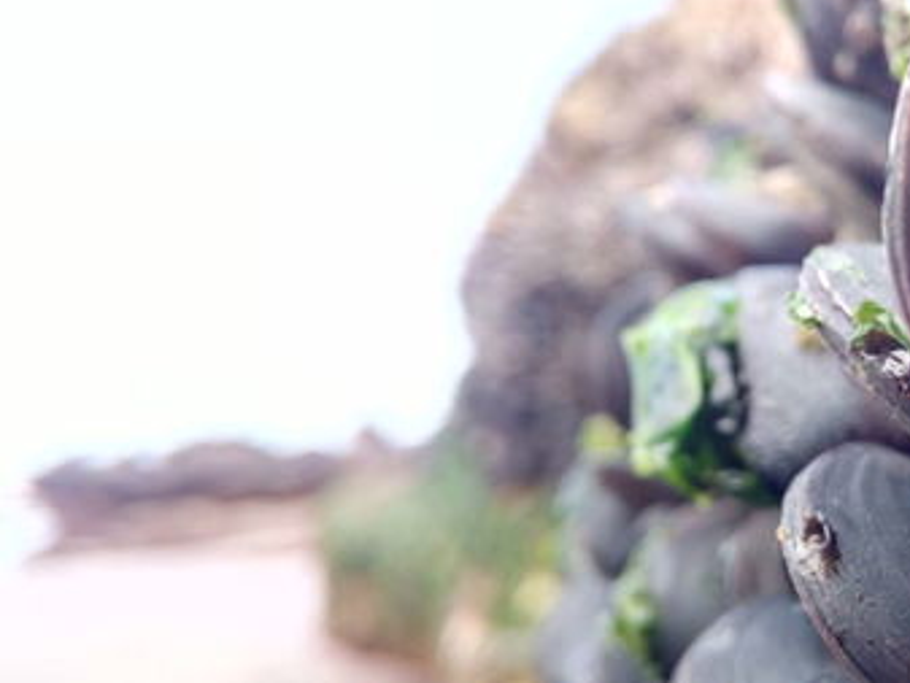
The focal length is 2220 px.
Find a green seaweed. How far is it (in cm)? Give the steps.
Pixel: (689, 395)
Endpoints: (681, 290), (698, 498)
Size in the image = √((698 − 681)² + (498 − 290)²) = 209 px
Physical size ≈ 2.4 cm
Distance = focal length × physical size ÷ size in the image = 2220 × 2.4 ÷ 209 = 25.5 cm
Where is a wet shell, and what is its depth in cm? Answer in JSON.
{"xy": [881, 560], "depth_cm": 18.6}
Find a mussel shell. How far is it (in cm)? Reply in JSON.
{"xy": [873, 371], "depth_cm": 18.3}
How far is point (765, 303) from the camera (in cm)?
24.1
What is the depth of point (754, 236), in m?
0.295
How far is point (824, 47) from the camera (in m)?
0.272
